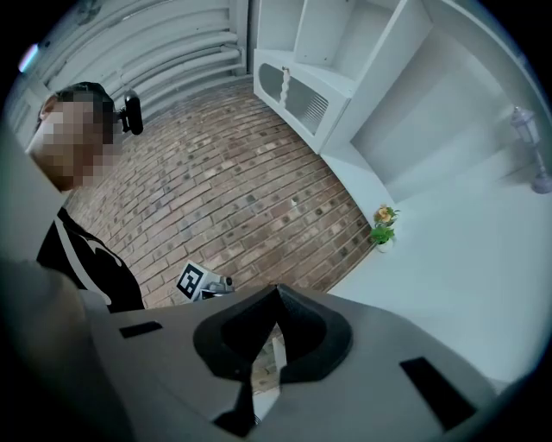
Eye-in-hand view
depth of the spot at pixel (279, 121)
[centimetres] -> 77.2 cm
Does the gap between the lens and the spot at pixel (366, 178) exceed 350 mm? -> yes
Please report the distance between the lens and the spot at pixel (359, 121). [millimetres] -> 450 mm
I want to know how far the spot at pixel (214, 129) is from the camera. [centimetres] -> 69.8 cm
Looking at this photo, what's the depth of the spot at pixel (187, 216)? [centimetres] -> 55.8 cm
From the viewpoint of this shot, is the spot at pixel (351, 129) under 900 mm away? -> yes
